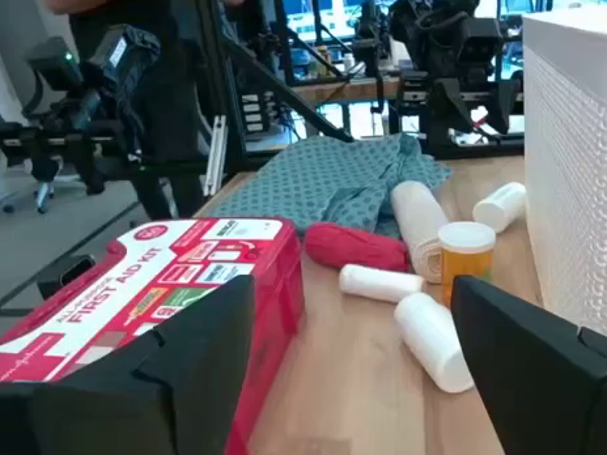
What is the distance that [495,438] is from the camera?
24.2 centimetres

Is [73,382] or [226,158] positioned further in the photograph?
[226,158]

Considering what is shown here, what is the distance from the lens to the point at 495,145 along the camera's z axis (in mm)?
682

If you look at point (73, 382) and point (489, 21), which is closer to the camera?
point (73, 382)

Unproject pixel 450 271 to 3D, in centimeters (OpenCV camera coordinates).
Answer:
(12.1, 3.6, 34.3)

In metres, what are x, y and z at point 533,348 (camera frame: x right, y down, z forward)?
(0.040, 0.021, 0.071)

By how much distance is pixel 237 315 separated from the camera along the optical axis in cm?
8.8

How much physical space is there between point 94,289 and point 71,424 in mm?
291

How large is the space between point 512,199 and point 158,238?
0.378 meters

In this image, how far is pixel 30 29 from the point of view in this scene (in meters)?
3.417

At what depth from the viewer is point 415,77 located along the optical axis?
0.529 meters

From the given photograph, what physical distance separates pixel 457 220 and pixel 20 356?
43.5cm

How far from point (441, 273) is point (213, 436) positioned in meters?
0.342

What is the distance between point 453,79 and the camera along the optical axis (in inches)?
20.73

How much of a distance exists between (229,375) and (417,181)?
520 mm

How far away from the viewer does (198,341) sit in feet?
0.230

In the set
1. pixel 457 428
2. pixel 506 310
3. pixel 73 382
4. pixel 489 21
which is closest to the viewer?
pixel 73 382

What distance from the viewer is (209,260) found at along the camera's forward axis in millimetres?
318

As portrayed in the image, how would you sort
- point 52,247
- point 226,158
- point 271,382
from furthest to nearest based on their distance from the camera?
point 52,247
point 226,158
point 271,382

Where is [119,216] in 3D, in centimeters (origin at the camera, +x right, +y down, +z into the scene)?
(-124.8, -7.6, 295.1)

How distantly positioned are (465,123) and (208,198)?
1.370 ft

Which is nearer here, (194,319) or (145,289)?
(194,319)

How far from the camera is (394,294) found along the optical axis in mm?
368
